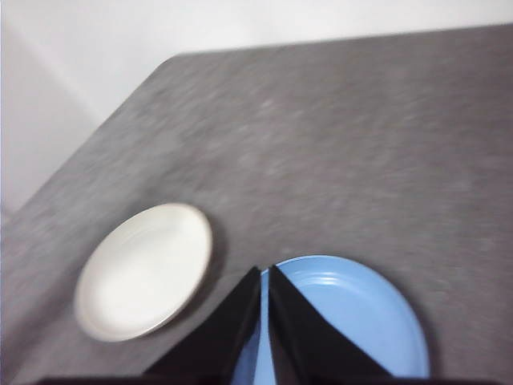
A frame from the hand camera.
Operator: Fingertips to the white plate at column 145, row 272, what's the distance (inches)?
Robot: 16.2 inches
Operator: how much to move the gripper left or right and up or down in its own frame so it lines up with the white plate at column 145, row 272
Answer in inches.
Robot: 6.3 inches to the left, 8.2 inches down
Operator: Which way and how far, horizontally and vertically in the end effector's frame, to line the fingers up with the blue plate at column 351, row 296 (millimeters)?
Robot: 90 millimeters to the right, 162 millimeters down
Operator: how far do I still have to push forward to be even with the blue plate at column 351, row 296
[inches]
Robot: 8.0 inches
